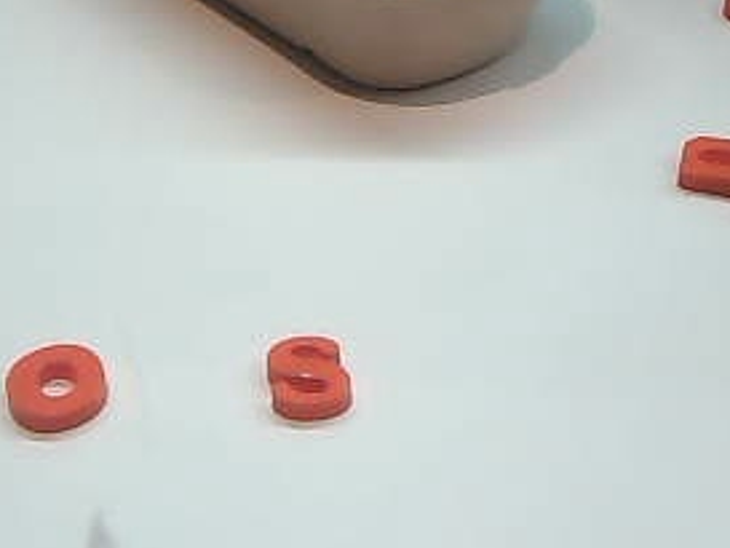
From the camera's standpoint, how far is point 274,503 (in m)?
0.272

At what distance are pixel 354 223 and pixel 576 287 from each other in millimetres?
64

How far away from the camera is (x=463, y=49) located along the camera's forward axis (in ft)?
1.289

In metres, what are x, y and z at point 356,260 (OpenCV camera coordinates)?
(-0.002, -0.004, 0.336)

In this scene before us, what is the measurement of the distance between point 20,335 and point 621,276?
0.522 ft

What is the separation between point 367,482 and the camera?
277 mm

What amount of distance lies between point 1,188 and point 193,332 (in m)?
0.090

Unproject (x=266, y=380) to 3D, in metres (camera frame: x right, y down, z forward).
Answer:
(-0.024, 0.026, 0.301)

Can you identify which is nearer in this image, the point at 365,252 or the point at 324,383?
the point at 324,383

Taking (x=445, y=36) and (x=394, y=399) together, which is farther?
(x=445, y=36)

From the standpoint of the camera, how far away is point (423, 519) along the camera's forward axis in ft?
0.886

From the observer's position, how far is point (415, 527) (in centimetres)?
26.9

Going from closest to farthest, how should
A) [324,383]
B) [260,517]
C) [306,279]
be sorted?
1. [260,517]
2. [324,383]
3. [306,279]

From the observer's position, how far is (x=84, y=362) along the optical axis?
11.73 inches

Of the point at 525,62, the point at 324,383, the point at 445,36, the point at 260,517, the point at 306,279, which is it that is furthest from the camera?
the point at 525,62

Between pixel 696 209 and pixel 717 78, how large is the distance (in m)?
0.077

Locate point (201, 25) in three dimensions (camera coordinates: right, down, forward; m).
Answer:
(-0.060, -0.092, 0.440)

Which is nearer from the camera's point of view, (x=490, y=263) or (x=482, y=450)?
(x=482, y=450)

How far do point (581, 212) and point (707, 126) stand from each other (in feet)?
0.210

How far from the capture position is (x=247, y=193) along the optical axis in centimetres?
35.9

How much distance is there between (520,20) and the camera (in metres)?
0.398

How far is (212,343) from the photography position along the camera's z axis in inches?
12.19
